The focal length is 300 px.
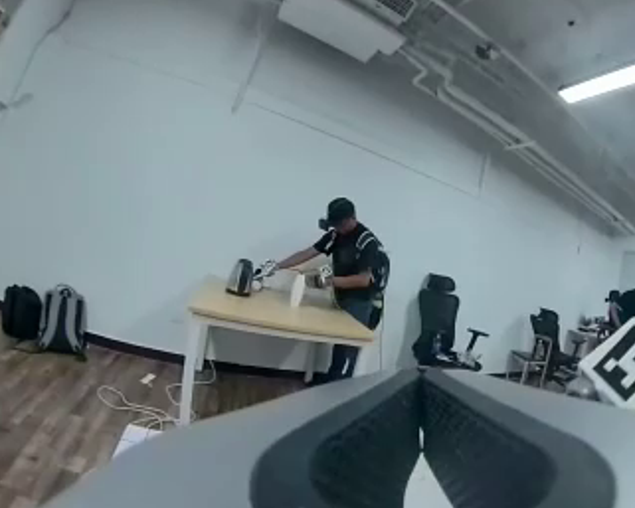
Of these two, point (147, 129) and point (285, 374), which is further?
point (285, 374)

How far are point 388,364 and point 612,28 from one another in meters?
3.899

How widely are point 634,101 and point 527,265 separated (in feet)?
8.264

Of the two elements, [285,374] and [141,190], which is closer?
[141,190]

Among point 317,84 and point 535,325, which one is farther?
point 535,325

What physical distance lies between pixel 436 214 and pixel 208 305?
226.7cm

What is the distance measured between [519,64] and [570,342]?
14.128ft

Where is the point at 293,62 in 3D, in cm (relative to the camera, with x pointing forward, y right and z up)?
(238.2, -29.0, 165.1)

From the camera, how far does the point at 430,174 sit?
2.799 metres

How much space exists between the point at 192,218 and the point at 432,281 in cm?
219.0

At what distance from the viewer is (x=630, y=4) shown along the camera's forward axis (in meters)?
1.020

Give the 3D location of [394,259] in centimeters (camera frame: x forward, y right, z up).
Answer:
(276.3, 71.6, -6.3)

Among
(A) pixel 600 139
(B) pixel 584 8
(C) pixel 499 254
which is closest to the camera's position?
(B) pixel 584 8

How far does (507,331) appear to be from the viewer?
3.230m

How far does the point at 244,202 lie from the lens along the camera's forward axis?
7.893ft

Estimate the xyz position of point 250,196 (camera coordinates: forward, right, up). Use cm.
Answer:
(240.9, -53.9, 44.2)

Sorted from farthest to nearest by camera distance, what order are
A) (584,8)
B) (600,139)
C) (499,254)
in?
(499,254) > (600,139) > (584,8)

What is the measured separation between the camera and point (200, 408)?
1853 mm

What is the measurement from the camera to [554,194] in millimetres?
3358

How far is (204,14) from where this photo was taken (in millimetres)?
2144

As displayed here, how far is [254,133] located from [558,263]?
4.309 metres

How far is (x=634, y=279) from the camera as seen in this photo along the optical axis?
3.317 meters

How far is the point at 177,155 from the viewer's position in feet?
7.354
